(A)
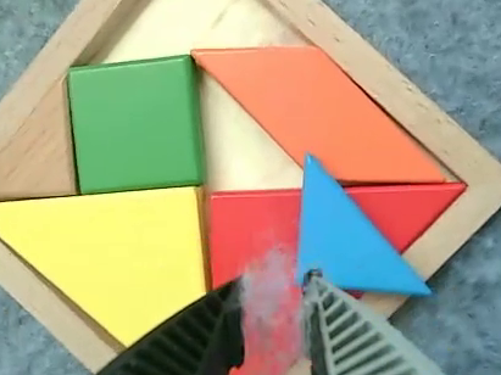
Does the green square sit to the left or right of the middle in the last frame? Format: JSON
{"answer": "left"}
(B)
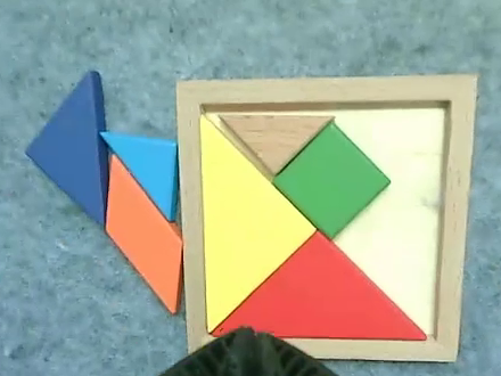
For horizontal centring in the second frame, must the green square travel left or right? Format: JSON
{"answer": "left"}
